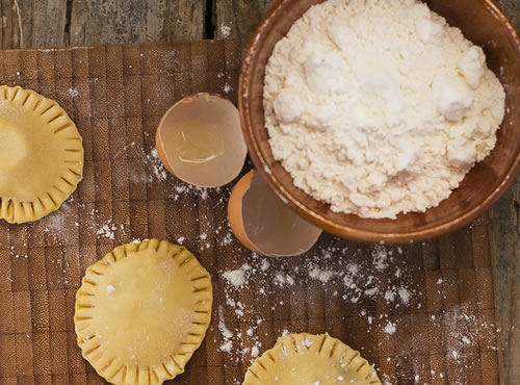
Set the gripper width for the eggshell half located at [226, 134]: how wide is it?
Roughly 1.7 inches

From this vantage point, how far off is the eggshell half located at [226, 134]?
Roughly 16.7 inches

